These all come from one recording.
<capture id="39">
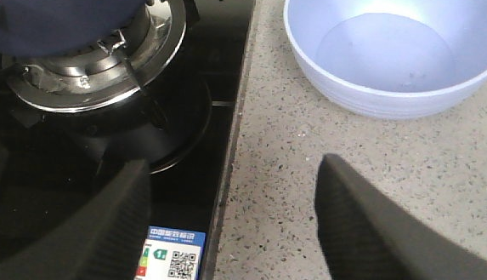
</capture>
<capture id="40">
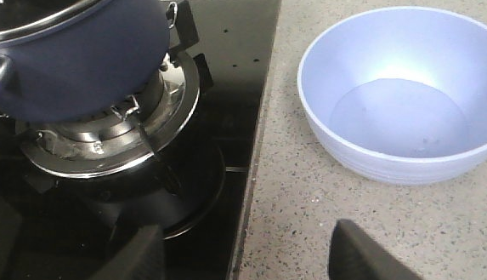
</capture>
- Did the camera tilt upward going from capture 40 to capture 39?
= no
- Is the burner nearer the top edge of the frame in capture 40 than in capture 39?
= no
